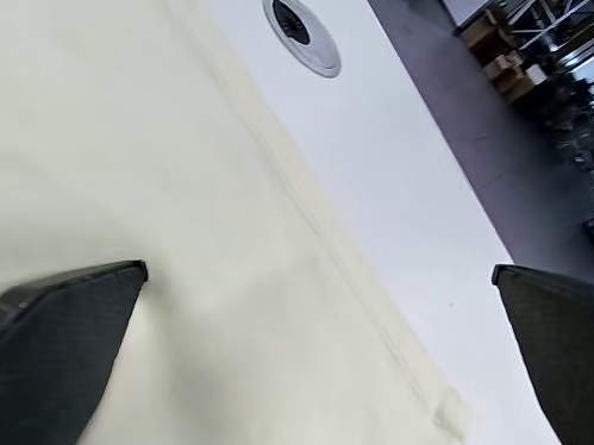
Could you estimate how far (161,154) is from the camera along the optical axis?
11.7 centimetres

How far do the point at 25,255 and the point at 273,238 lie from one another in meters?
0.070

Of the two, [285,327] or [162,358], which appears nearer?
[162,358]

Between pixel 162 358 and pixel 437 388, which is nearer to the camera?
pixel 162 358

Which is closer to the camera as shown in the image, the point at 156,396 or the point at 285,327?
the point at 156,396

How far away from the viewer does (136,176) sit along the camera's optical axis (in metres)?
0.108

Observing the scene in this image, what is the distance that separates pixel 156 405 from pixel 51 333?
0.033 metres

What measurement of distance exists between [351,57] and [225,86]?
14.4 centimetres

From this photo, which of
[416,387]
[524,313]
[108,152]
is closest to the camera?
[524,313]

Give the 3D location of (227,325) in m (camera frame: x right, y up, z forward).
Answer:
(-0.020, -0.030, 0.103)

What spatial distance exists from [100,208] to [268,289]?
52mm

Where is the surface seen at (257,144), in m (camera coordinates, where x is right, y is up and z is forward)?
(-0.016, 0.032, 0.151)

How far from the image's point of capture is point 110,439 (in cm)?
7.3

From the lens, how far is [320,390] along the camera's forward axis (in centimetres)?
11.1

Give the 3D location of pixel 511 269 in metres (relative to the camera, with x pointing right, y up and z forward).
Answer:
(0.054, -0.012, 0.088)

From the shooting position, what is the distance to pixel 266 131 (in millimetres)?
160

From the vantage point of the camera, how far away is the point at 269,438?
0.307ft

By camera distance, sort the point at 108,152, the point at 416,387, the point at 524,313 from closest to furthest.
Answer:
the point at 524,313
the point at 108,152
the point at 416,387

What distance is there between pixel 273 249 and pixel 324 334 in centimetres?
3.5

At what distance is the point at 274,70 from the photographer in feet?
0.622

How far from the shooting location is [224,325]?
0.336 ft

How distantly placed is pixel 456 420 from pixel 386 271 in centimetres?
7.1

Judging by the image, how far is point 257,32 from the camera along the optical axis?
0.197 m
